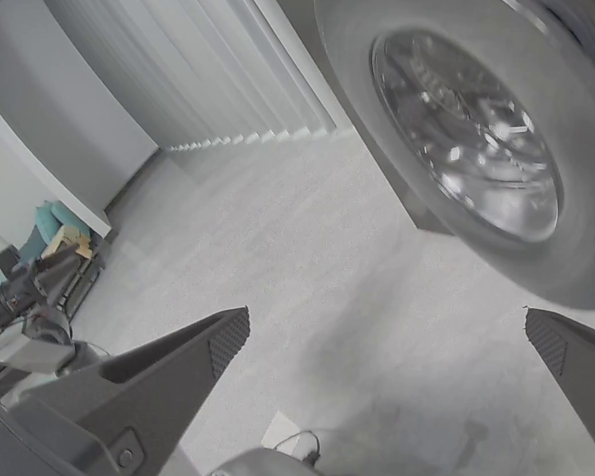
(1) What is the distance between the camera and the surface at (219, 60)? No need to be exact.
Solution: Roughly 1.47m
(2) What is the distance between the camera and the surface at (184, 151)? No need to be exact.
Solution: Roughly 3.08m
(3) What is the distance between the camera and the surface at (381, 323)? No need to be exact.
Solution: Roughly 0.75m
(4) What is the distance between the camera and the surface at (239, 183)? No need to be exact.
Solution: Roughly 1.76m
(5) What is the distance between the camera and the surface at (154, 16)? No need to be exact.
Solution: Roughly 1.43m
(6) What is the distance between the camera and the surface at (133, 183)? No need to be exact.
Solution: Roughly 3.67m
